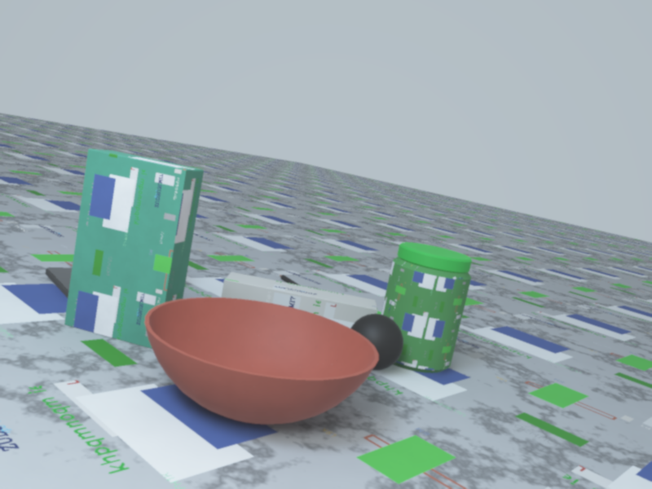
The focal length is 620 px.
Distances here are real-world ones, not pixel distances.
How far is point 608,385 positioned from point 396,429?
1.210 feet

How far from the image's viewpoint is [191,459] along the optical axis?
0.396 metres

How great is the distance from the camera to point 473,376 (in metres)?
0.671

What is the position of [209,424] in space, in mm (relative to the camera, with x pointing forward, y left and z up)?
(447, 84, -129)

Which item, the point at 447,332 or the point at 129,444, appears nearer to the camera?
the point at 129,444

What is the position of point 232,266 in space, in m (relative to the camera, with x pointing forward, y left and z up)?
(0.981, 0.147, -0.034)

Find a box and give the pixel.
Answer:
(130, 242)

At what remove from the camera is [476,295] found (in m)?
1.140

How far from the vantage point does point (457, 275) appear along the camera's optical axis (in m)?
0.638

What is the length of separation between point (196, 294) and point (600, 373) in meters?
0.517

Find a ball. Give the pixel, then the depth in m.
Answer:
(381, 337), 0.601 m

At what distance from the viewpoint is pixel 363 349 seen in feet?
1.712

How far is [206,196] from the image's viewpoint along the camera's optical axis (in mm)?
1877

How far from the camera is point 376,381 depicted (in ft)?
1.963

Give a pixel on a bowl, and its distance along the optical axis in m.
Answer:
(260, 351), 0.563 m

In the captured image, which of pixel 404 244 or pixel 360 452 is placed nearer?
pixel 360 452

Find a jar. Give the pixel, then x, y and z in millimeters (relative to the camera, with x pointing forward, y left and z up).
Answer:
(427,303), at (634, -103, -60)

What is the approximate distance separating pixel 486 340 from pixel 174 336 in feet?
1.545

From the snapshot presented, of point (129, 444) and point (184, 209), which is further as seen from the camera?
point (184, 209)

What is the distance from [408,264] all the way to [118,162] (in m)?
0.300

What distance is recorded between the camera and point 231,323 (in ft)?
1.860
